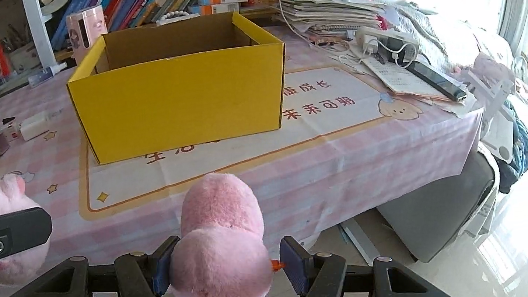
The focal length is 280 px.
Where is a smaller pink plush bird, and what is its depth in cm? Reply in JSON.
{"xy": [221, 270], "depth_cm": 9.8}
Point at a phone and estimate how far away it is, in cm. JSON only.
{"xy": [418, 69], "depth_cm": 48.7}
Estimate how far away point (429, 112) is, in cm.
39.3
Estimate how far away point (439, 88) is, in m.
0.44
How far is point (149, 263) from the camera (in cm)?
9.5
